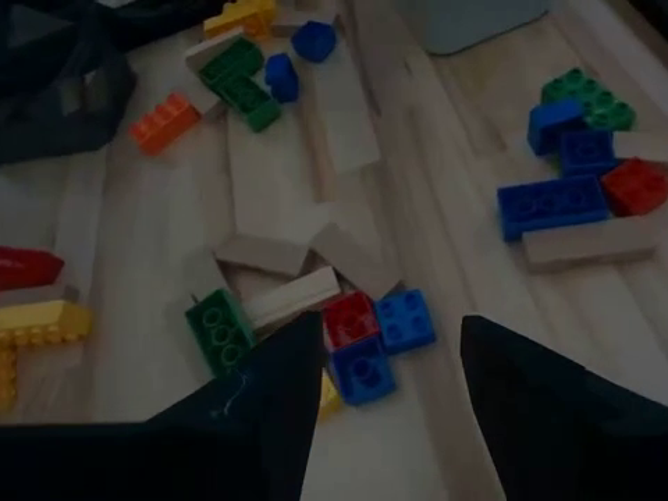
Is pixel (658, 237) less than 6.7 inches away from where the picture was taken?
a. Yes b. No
b
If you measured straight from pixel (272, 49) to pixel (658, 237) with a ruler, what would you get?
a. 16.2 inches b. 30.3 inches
a
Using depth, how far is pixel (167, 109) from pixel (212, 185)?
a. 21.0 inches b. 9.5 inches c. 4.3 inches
c
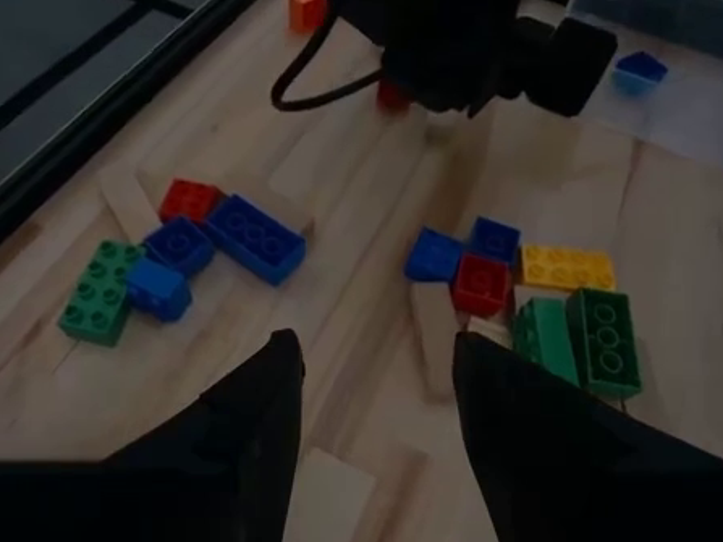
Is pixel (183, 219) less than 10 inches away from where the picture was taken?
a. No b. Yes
a
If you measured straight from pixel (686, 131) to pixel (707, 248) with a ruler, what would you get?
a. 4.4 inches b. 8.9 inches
a
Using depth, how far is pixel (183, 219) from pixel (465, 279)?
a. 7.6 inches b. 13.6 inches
a
